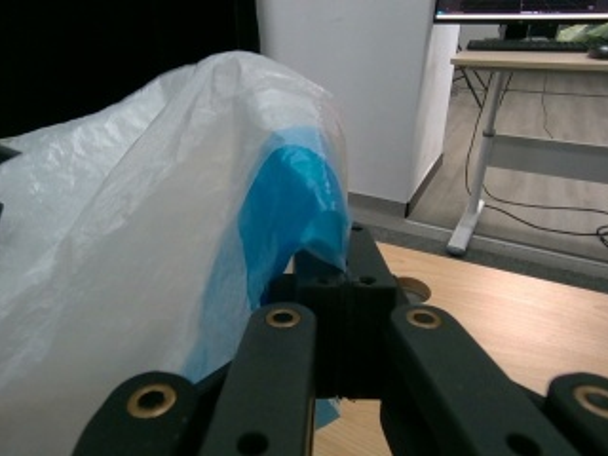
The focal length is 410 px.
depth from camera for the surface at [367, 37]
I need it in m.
I'd say 1.64 metres.
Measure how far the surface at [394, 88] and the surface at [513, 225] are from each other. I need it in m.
Looks like 0.80 metres.
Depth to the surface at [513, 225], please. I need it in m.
1.84 metres.
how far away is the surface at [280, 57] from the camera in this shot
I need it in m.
About 1.82 metres from the camera.
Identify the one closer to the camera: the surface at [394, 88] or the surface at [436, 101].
The surface at [394, 88], I think.
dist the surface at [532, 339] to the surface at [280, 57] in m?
It's about 1.70 metres.
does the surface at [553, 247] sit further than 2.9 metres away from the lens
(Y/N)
N
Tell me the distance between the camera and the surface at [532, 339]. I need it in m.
Somewhere near 0.39 metres.
